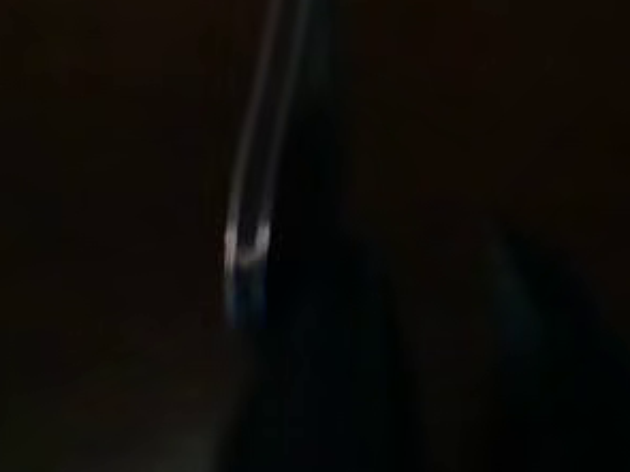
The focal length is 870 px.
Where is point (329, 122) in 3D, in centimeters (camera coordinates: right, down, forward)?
(0.2, -1.4, 11.0)

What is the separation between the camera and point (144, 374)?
0.367 ft

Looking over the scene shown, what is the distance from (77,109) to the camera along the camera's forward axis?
0.397ft

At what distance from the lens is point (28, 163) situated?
0.119m

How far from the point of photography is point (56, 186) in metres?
0.118

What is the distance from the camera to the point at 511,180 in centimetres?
11.0

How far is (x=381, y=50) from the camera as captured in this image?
0.376ft

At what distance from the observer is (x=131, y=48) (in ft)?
0.400

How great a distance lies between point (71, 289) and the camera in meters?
0.115

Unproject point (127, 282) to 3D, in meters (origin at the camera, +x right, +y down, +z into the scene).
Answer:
(-0.024, 0.006, 0.114)

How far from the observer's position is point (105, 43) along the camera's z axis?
0.122 meters

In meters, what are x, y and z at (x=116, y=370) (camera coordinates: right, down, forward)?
(-0.025, 0.017, 0.113)
